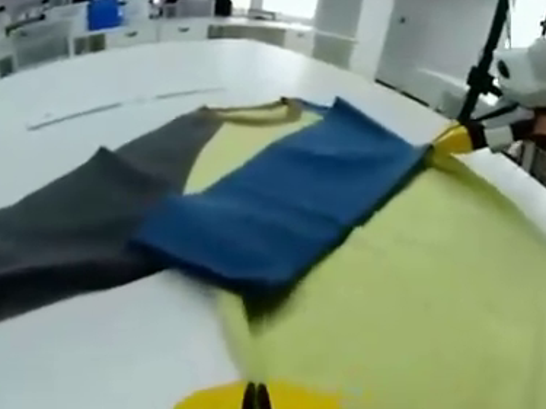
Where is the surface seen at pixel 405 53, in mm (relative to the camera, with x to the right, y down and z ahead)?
(2064, -2443, 4135)

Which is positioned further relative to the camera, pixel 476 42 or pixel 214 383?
pixel 476 42

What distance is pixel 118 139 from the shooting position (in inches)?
10.83

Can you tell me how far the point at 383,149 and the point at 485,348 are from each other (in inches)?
9.13

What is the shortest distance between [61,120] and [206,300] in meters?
0.322

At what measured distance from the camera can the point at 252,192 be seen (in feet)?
0.718

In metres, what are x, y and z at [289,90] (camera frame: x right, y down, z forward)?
(0.027, -0.186, 0.481)

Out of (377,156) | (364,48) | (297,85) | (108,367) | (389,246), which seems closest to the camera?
(108,367)

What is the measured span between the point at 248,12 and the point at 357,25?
5.918 ft

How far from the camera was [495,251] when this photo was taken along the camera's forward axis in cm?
22.3

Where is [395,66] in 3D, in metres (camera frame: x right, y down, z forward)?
(1.942, -2.270, 4.342)

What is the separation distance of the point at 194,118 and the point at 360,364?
29.1cm

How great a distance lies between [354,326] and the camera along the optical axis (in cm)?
14.6

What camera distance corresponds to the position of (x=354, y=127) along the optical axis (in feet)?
1.199

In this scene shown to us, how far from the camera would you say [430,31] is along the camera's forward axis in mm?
3694

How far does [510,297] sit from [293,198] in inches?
7.40

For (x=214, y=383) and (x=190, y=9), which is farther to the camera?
(x=190, y=9)

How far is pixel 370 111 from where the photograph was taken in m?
0.473

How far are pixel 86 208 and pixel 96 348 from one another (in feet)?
0.349

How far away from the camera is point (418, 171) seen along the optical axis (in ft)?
1.017

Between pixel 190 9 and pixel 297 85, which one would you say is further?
pixel 190 9

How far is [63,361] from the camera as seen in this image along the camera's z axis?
0.339 ft

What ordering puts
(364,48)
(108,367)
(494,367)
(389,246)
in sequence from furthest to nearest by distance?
(364,48) → (389,246) → (494,367) → (108,367)
